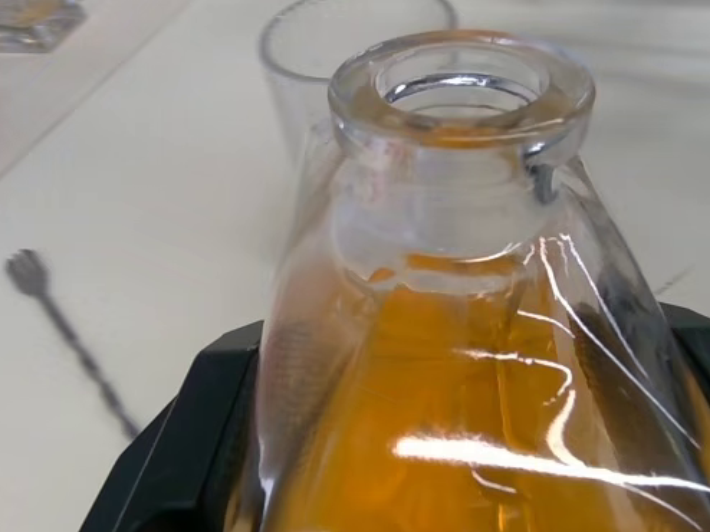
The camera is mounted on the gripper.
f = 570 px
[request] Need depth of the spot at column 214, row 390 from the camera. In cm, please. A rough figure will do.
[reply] The distance from the camera to the spot at column 214, row 390 is 7 cm.
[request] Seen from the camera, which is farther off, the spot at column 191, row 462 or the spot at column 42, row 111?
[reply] When the spot at column 191, row 462 and the spot at column 42, row 111 are compared by camera distance, the farther is the spot at column 42, row 111.
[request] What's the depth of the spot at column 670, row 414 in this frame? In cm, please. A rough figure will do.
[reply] The spot at column 670, row 414 has a depth from the camera of 6 cm.
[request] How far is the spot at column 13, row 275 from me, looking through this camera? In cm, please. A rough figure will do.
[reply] The estimated depth of the spot at column 13, row 275 from the camera is 29 cm.
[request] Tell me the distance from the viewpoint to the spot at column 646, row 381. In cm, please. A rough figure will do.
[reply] The spot at column 646, row 381 is at a depth of 6 cm.
